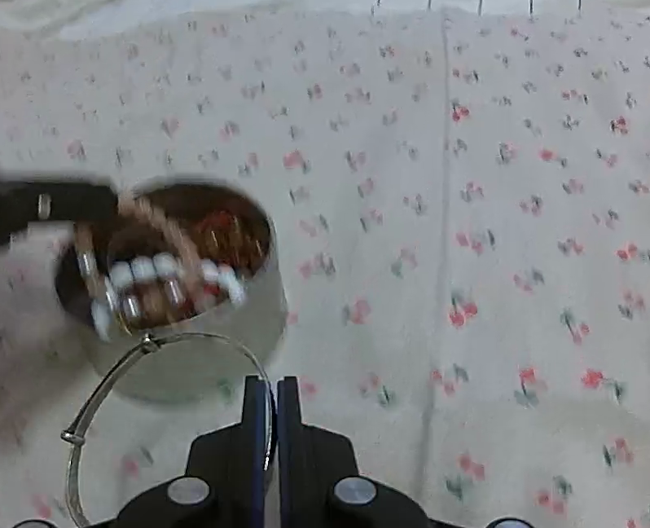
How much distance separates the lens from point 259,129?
331 millimetres

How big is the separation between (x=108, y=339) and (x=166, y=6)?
522 mm

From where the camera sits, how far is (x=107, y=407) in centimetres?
19.6

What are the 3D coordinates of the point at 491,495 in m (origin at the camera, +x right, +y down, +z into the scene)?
(0.057, 0.076, 0.148)

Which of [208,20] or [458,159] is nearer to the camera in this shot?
[458,159]

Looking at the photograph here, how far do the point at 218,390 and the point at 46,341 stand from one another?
98 millimetres

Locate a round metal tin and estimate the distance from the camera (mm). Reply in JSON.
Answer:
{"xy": [203, 351], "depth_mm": 183}

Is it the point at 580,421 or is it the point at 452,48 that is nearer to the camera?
the point at 580,421

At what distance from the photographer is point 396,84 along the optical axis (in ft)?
1.10

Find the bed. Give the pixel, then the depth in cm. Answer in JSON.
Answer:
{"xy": [636, 230], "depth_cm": 21.5}

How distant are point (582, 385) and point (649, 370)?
3.1cm

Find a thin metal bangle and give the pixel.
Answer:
(106, 418)

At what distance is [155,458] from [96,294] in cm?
7.2

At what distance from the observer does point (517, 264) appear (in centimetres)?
21.6

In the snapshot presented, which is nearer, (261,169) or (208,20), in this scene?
(261,169)

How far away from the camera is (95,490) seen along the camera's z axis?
6.68 inches

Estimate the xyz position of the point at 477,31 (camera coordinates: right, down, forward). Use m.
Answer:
(0.127, -0.186, 0.361)

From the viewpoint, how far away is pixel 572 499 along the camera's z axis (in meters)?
0.14

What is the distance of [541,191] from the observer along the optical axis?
247 mm

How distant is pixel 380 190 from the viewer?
267 mm
